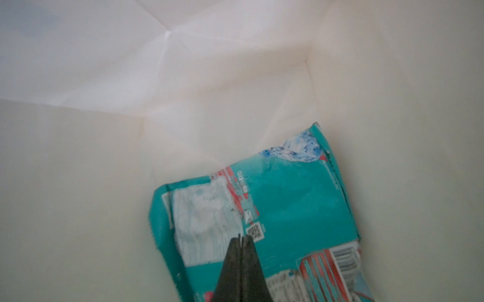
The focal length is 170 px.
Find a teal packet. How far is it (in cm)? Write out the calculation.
Position in the image: (276, 197)
Opposite edges: (169, 269), (350, 209)
Span in pixels = sqrt((350 - 169)**2 + (269 - 209)**2) = 191 px
Actual span ~ 13.8 cm
Depth = focal length * actual span / span in pixels = 170 * 13.8 / 191 = 12.3 cm
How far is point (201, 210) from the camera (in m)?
0.131
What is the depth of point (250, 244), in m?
0.085
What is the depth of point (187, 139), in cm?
16.2
